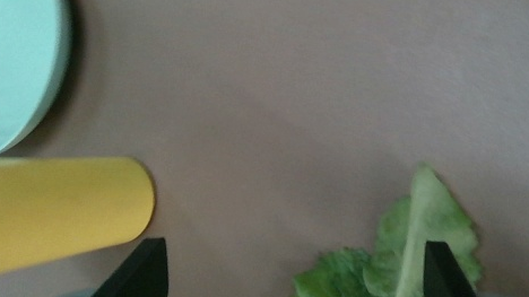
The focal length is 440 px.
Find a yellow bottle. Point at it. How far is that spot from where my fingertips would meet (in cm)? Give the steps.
Where the fingertips would meet: at (300, 250), depth ≈ 16.4 cm
Yellow bottle: at (34, 210), depth ≈ 23.8 cm
Forward = object depth − fingertip depth = 23.8 − 16.4 = 7.4 cm
Right of the fingertips ≈ -15.1 cm
Down from the fingertips ≈ 0.6 cm
Total distance = √(forward² + right² + down²) = √(7.4² + (-15.1)² + 0.6²) = 16.8 cm
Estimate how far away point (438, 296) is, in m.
0.13
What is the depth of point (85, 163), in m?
0.29
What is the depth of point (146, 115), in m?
0.33
